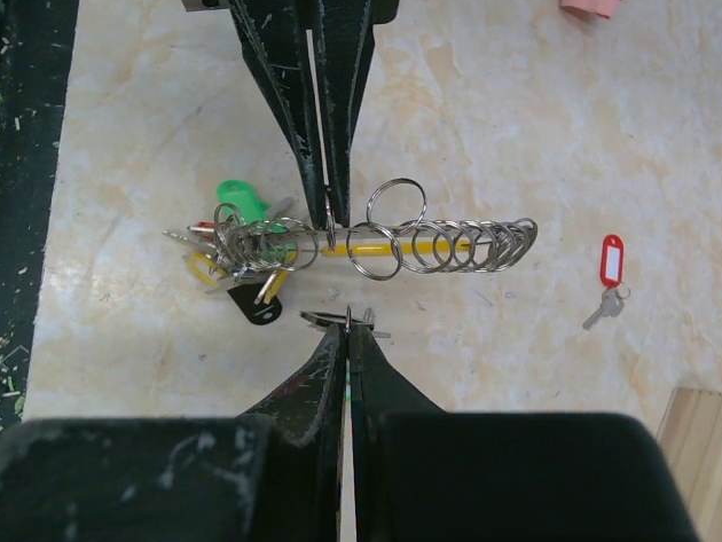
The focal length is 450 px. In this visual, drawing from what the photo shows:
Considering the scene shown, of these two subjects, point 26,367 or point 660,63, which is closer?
point 26,367

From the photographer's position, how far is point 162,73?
27.2 centimetres

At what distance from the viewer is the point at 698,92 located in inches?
18.59

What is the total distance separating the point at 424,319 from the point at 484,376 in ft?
0.217

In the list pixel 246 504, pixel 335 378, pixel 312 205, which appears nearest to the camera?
pixel 246 504

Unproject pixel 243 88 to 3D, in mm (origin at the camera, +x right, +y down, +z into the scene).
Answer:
(-76, -118, 290)

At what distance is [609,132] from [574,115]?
4.3cm

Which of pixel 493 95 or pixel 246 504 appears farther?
pixel 493 95

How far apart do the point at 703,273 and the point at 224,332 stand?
462 mm

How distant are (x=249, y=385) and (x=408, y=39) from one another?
276 millimetres

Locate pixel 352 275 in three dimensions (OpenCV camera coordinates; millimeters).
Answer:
(-6, 3, 304)

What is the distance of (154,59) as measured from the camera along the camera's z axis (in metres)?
0.271

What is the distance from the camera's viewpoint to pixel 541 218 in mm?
372

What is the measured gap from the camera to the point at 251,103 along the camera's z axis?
29.1 centimetres

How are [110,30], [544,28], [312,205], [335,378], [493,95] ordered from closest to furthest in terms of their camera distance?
[335,378]
[312,205]
[110,30]
[493,95]
[544,28]

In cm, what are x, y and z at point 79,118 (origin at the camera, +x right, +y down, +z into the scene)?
(-15.9, -8.6, 25.3)

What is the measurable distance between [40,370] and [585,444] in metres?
0.275

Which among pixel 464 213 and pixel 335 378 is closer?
pixel 335 378

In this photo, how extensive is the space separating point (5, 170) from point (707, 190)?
599mm

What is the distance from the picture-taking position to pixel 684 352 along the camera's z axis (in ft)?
1.386

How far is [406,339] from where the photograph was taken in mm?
314

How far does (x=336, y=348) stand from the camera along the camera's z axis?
11.8 centimetres

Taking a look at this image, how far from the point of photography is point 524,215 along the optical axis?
1.198 ft
